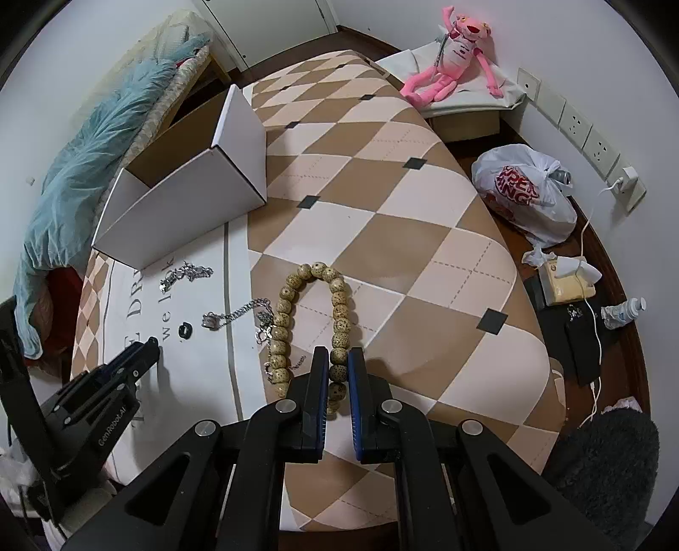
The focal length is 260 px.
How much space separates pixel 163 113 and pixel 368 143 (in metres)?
1.012

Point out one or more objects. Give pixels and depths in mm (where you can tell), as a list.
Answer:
- plastic bag (524,194): 409 mm
- wooden bead bracelet (340,326)

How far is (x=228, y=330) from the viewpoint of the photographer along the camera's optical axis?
0.169 metres

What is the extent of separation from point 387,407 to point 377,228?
0.378 feet

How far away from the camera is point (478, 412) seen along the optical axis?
10.9 centimetres

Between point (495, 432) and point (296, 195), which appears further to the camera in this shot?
point (296, 195)

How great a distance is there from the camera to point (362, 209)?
6.66 inches

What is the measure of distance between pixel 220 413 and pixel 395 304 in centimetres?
13.5

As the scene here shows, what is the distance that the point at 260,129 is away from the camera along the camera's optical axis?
0.227 m

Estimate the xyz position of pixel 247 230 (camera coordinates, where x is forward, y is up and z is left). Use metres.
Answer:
(0.196, 0.046, 0.072)

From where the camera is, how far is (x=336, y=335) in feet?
0.439

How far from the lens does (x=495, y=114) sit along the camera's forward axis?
0.513m

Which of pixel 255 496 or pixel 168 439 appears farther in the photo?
pixel 168 439

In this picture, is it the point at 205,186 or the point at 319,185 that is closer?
the point at 205,186

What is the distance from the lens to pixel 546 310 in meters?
0.454

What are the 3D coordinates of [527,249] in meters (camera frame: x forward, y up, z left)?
(0.517, 0.096, -0.468)

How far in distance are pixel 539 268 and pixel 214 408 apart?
64.5 centimetres

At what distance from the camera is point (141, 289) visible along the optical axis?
221 mm
